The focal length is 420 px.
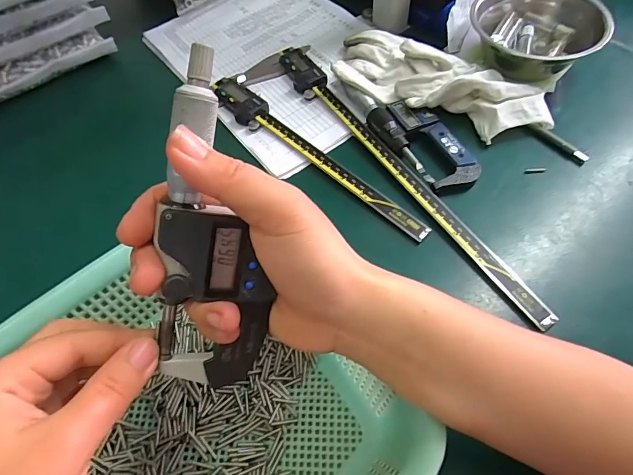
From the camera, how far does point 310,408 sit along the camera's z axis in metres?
0.283

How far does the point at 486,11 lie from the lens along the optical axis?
0.424 metres

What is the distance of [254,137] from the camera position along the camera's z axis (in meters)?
0.415

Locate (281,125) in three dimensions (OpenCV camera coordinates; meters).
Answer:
(-0.035, -0.112, 0.415)

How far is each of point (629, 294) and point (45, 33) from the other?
0.605 meters

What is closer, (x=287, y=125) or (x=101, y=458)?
(x=101, y=458)

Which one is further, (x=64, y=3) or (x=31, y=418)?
(x=64, y=3)

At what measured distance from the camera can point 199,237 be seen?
0.589 feet

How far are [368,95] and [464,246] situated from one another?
17.7cm

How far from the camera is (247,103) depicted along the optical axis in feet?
1.388

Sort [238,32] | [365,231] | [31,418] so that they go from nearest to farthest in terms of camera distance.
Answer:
[31,418] → [365,231] → [238,32]

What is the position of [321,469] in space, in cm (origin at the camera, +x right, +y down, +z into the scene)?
(0.3, 14.8, 26.5)

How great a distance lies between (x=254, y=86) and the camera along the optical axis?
44.8 cm

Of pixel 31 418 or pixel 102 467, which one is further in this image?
pixel 102 467

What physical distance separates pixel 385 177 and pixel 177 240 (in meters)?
0.245

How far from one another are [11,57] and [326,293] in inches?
18.88

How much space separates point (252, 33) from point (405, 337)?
0.436 meters

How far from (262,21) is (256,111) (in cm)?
15.9

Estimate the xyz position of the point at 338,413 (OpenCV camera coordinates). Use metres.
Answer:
(0.015, 0.119, 0.281)

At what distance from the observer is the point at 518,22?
0.427 m

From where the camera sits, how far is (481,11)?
1.378 feet

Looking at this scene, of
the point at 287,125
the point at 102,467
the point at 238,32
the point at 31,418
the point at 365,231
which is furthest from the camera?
the point at 238,32

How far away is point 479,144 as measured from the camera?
39.5cm
